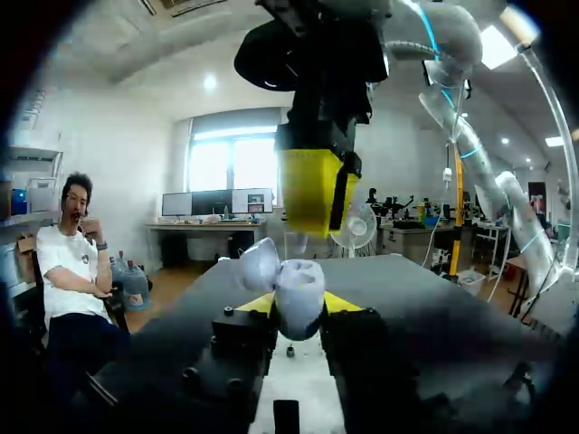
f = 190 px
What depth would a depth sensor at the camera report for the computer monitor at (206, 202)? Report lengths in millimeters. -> 2408 millimetres
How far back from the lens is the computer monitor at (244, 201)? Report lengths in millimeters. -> 2442 millimetres
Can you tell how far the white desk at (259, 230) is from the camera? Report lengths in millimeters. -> 2124 millimetres
